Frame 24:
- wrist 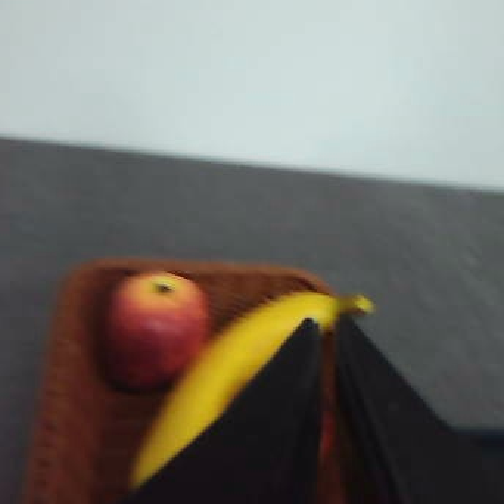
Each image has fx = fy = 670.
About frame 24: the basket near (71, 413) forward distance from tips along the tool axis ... 20.4 cm
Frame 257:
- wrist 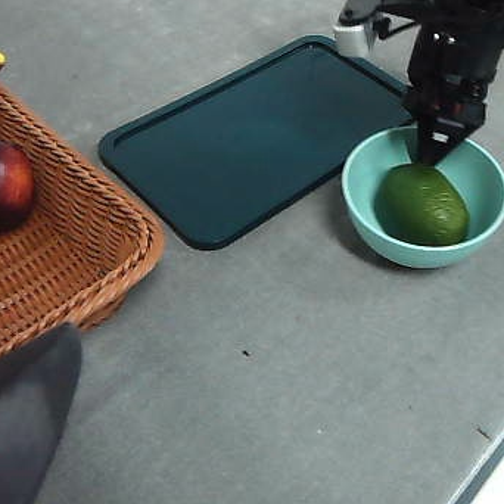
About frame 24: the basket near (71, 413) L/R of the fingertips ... left
